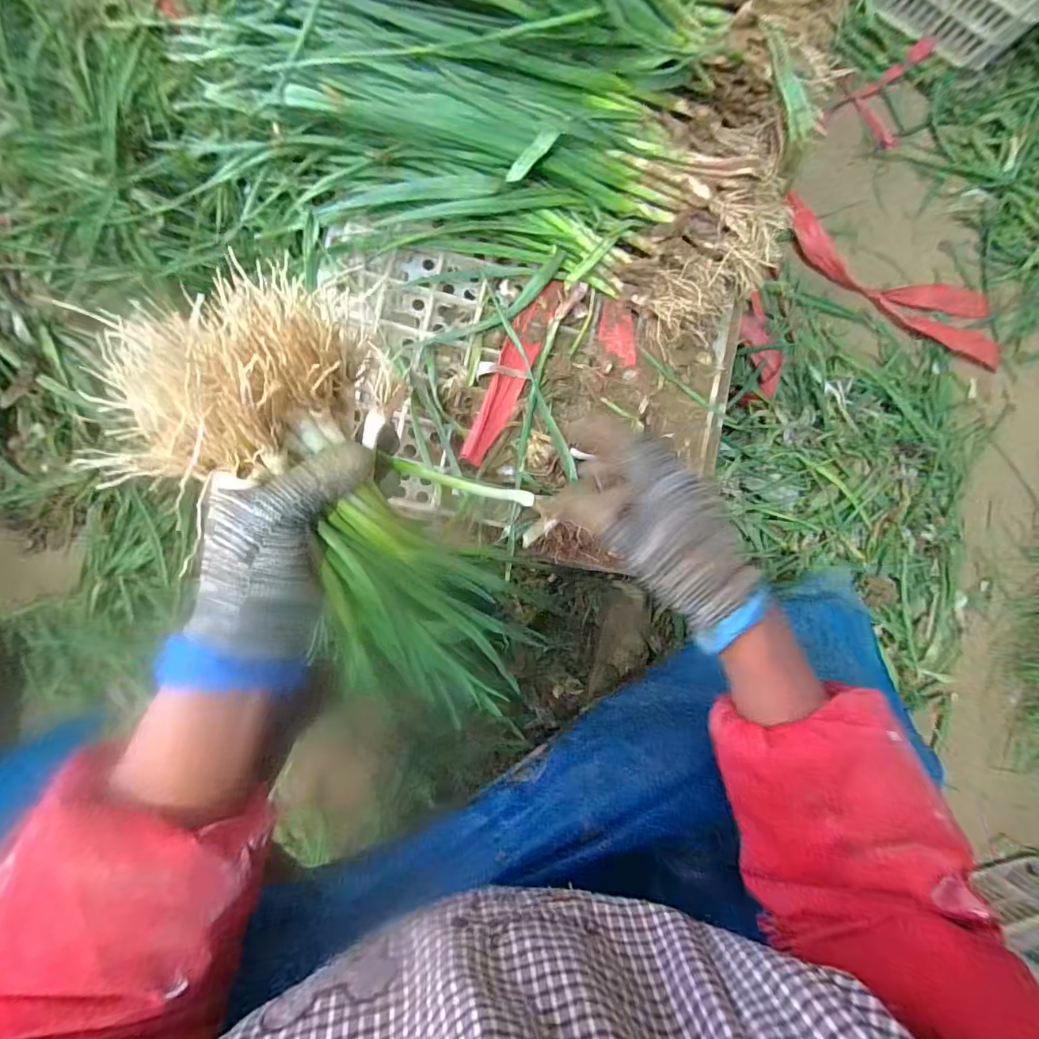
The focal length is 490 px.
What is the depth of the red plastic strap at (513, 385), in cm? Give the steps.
Opposite edges: (552, 282), (473, 466)
True size ≈ 18.7 cm
Size in pixels = √((552 − 473)² + (466 − 282)²) = 200 px
Depth = focal length × true size / size in pixels = 490 × 18.7 / 200 = 45.8 cm
